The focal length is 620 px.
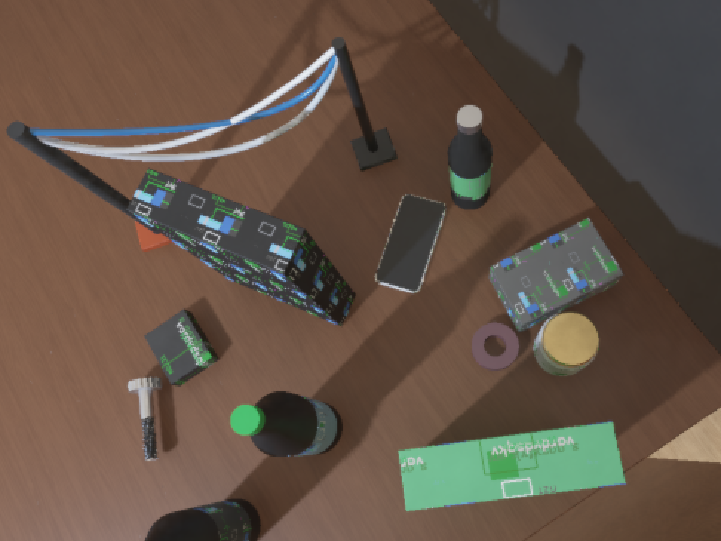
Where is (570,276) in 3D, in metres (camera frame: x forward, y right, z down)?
(0.843, 0.288, 0.008)

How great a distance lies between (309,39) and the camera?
43.07 inches

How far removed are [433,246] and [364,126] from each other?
20.6cm

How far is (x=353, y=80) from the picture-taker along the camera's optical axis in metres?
0.811

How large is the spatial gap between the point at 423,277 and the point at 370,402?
0.202m

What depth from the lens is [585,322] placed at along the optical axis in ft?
2.583

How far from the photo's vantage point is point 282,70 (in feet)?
3.563

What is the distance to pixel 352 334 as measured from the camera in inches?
36.97

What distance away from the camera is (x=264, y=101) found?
0.806 m

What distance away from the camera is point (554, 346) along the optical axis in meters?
0.786

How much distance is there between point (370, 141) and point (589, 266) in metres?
0.376

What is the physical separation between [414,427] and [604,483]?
36.8 cm

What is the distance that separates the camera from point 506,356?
0.871 m

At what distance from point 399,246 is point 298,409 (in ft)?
1.099

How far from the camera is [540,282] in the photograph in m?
0.848

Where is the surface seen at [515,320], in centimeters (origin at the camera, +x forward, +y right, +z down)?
(87.4, 22.1, 7.2)

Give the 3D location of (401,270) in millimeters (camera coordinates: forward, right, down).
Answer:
(944, 62, 0)
